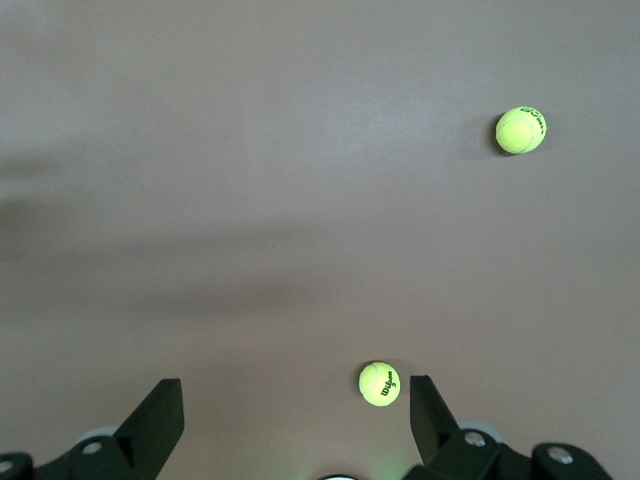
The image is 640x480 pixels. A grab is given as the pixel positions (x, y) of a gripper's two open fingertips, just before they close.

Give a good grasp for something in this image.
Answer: [[515, 101], [520, 160]]

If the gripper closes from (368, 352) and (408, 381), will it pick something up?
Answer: No

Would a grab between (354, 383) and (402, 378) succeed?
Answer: Yes

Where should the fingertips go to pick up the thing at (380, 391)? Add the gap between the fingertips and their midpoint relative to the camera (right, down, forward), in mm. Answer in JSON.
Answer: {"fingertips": [[353, 388], [403, 375]], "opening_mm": 87, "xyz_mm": [94, 235, 647]}

